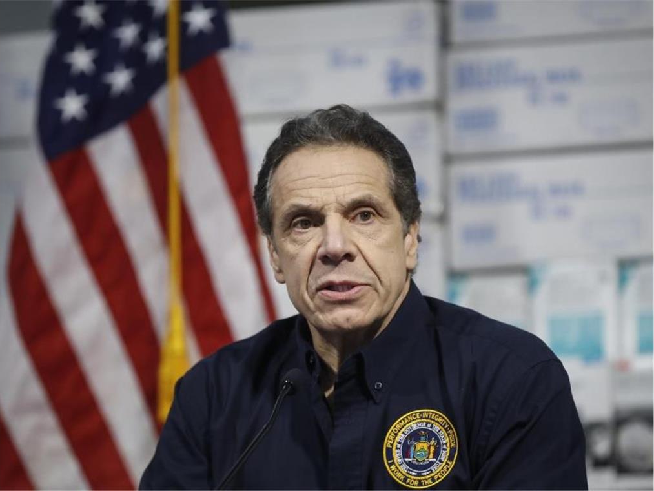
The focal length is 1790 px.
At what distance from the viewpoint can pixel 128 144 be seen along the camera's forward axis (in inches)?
210

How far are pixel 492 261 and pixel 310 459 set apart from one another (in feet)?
8.13

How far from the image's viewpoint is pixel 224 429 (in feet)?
9.39

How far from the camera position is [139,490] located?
2.93 meters

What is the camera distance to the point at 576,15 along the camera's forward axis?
16.9 ft

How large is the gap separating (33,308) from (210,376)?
2.34 meters

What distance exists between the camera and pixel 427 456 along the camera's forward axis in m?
2.53

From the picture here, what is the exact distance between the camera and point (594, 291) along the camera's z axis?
501 centimetres

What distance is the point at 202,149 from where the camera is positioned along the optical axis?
5.26m

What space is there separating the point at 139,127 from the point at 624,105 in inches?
56.2

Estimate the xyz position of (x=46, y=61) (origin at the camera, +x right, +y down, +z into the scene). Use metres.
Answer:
(-0.83, -0.55, 5.33)

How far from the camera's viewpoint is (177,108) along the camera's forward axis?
5.30 metres

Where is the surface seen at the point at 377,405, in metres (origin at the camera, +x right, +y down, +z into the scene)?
(0.08, 0.24, 2.71)

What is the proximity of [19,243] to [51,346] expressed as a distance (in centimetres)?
32

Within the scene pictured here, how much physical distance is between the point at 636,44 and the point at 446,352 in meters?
2.53

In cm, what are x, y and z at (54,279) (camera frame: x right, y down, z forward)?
(-80, 10, 528)

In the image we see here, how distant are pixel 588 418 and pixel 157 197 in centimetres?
141

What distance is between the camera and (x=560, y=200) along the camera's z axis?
5.07m

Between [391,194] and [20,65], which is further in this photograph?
[20,65]

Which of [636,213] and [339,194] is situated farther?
[636,213]
